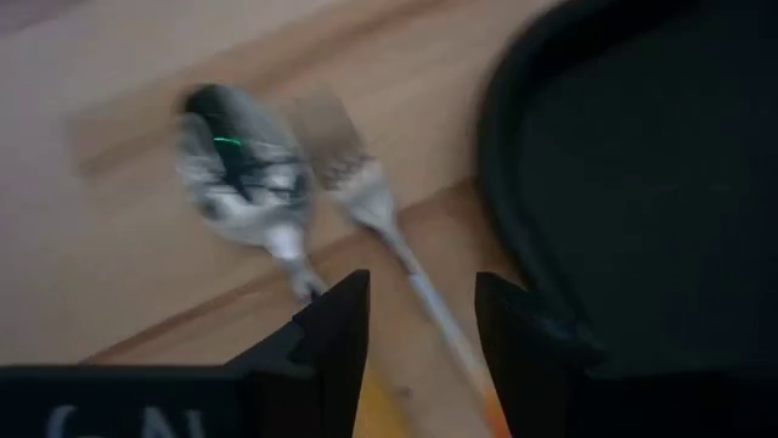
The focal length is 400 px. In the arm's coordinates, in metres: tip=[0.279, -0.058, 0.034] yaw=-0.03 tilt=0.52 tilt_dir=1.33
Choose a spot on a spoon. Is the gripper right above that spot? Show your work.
Spoon: pixel (249, 177)
Going straight down, the gripper lands at: (403, 289)
Gap right in the picture ≈ -0.056 m
Gap up in the picture ≈ 0.039 m
Picture right, in the arm's axes = (cos(yaw), sin(yaw)) = (cos(-0.03), sin(-0.03)) = (1.000, -0.030)
Picture up, in the arm's axes = (-sin(yaw), cos(yaw)) = (0.030, 1.000)
Move = gap right * picture right + gap up * picture up = -0.056 * (1.000, -0.030) + 0.039 * (0.030, 1.000) = (-0.055, 0.041) m
Target = tip + move = (0.279, -0.058) + (-0.055, 0.041) = (0.224, -0.017) m
Distance to move = sqrt((-0.055)^2 + 0.041^2) = 0.069 m
Lined up (within 0.02 m)? 0.069 >= 0.02, so no
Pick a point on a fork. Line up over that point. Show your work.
Fork: pixel (359, 183)
Going straight down, the gripper lands at: (403, 289)
Gap right in the picture ≈ -0.017 m
Gap up in the picture ≈ 0.043 m
Picture right, in the arm's axes = (cos(yaw), sin(yaw)) = (cos(-0.03), sin(-0.03)) = (1.000, -0.030)
Picture up, in the arm's axes = (-sin(yaw), cos(yaw)) = (0.030, 1.000)
Move = gap right * picture right + gap up * picture up = -0.017 * (1.000, -0.030) + 0.043 * (0.030, 1.000) = (-0.016, 0.044) m
Target = tip + move = (0.279, -0.058) + (-0.016, 0.044) = (0.263, -0.014) m
Distance to move = sqrt((-0.016)^2 + 0.044^2) = 0.047 m
Lined up already (within 0.02 m)? 0.047 >= 0.02, so no
